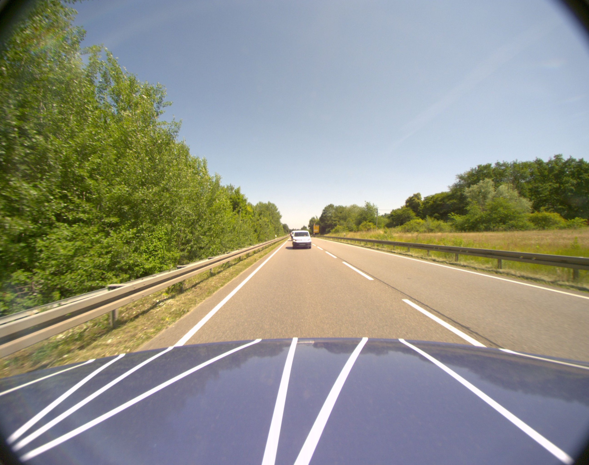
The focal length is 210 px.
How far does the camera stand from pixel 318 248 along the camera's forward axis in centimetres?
1995

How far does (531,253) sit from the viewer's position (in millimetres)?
9812

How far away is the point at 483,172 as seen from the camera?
1864 inches

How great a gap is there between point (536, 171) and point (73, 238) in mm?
69171

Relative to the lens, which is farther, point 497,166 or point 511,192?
point 497,166

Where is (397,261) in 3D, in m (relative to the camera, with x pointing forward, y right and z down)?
(10.77, 5.29, 1.39)

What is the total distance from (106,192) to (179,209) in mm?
3555

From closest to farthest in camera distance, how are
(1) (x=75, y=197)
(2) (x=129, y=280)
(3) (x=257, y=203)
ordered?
(1) (x=75, y=197) < (2) (x=129, y=280) < (3) (x=257, y=203)

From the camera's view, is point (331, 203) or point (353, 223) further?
point (331, 203)

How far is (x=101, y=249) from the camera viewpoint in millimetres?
5258

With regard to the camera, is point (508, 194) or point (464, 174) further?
point (464, 174)

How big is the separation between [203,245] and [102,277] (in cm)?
538

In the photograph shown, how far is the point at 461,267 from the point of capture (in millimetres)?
8442

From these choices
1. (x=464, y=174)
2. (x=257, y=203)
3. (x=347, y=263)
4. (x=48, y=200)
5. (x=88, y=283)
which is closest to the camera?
(x=48, y=200)

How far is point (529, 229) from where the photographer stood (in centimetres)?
3020

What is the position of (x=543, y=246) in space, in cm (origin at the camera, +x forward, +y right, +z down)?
(988, 1182, 56)

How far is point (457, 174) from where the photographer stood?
57.0 metres

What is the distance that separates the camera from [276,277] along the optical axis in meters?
7.93

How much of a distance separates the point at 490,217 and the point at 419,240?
25.3 m

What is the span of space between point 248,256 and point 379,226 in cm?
4761

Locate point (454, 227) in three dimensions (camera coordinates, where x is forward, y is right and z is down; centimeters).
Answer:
(3738, 2863, -124)

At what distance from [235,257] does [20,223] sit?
623 cm

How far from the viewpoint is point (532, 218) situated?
3120 centimetres
